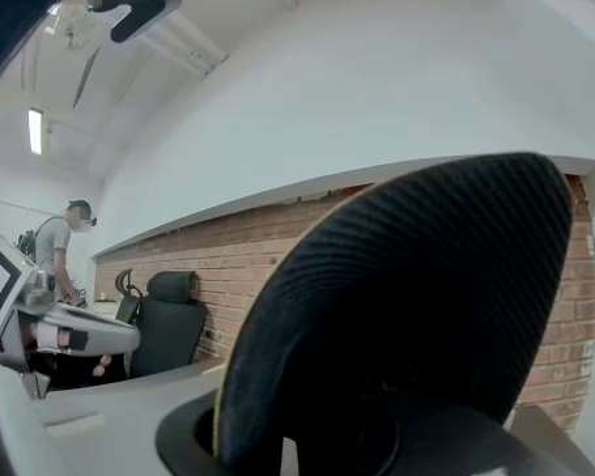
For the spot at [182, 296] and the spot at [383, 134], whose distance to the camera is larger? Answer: spot at [182, 296]
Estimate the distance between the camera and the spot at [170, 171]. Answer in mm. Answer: 1171
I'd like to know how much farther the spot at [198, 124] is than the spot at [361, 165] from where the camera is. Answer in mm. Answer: 596
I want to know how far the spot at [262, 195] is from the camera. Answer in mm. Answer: 718
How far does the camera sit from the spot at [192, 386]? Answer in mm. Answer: 482
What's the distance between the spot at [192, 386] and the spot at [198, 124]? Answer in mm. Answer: 1414
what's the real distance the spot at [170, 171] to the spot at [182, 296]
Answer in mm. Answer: 846
